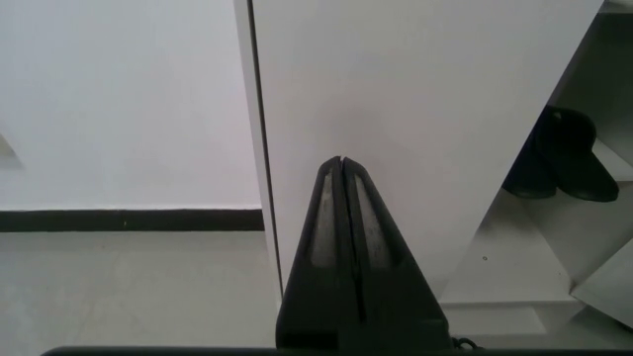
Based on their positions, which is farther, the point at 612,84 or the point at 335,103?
the point at 612,84

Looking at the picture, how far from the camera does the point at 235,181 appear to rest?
72.5 cm

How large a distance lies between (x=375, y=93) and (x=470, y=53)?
0.079 meters

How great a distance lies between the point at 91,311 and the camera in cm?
68.1

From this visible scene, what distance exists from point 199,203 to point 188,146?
0.162 meters

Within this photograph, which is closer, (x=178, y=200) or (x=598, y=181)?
(x=598, y=181)

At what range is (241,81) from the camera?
0.568 m

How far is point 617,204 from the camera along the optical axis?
48.6 centimetres

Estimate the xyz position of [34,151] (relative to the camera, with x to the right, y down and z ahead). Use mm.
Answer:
(-580, -63, 670)

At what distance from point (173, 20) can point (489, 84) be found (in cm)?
46.6

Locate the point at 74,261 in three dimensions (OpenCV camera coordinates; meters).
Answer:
(-0.564, 0.187, 0.761)

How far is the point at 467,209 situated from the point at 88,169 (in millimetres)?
743

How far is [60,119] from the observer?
24.40 inches

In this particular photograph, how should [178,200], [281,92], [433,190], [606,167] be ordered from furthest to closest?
1. [178,200]
2. [606,167]
3. [433,190]
4. [281,92]

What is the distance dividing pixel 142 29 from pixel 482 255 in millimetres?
713

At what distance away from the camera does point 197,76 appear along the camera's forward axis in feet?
1.848

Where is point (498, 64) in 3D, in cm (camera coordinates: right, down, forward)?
(15.0, -9.5, 26.2)

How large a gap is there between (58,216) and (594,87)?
1.132 m

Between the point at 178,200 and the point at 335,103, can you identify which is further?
the point at 178,200

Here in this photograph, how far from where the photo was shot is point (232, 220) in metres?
0.793

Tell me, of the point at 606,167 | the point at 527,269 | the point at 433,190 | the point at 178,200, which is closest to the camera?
the point at 433,190

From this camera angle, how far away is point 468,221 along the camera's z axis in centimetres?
39.6

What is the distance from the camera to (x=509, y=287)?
57.5 centimetres
